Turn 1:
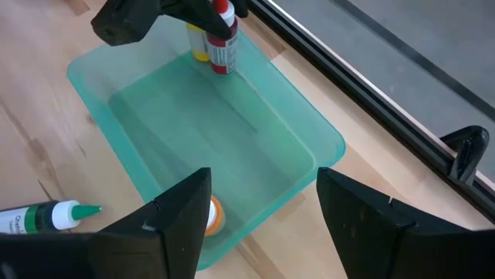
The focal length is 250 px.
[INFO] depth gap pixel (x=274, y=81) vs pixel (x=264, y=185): 5 cm.
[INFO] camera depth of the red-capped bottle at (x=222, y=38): 25 cm.
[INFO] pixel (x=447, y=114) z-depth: 130 cm.
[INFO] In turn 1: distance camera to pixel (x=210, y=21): 23 cm.
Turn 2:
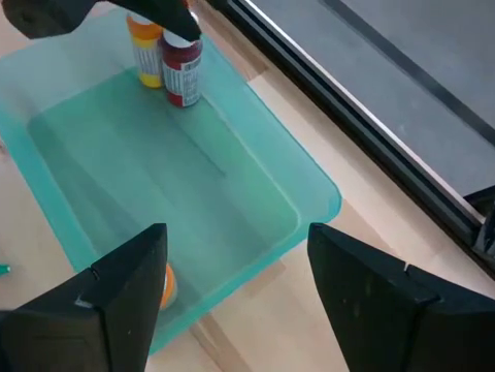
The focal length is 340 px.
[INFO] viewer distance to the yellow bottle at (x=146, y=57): 29 cm.
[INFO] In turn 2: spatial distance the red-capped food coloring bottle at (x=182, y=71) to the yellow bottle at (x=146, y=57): 4 cm.
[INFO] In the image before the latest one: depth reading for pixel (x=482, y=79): 140 cm.
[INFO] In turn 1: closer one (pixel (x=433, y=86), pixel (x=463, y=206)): Pixel (x=463, y=206).
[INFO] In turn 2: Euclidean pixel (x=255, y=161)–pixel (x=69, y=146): 18 cm.
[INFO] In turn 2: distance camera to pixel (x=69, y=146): 30 cm.
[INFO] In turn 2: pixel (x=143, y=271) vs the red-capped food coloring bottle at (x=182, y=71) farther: The red-capped food coloring bottle at (x=182, y=71).
